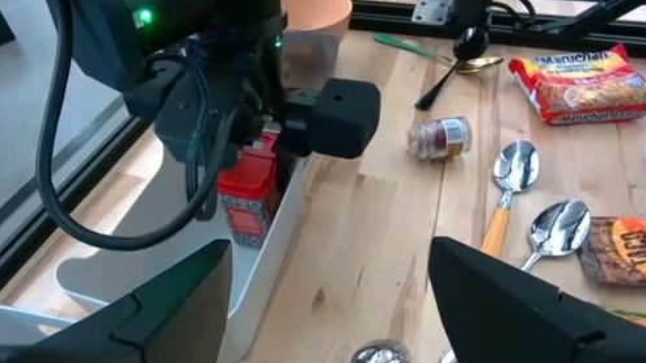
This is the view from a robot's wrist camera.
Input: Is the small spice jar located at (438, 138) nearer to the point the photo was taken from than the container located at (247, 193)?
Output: no
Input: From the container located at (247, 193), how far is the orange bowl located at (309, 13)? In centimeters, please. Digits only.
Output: 42.3
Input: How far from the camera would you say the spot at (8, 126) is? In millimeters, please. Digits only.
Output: 2051
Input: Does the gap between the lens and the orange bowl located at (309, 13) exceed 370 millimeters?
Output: yes
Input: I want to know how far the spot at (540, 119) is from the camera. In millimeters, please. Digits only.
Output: 522
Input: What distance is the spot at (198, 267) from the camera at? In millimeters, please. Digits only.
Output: 85
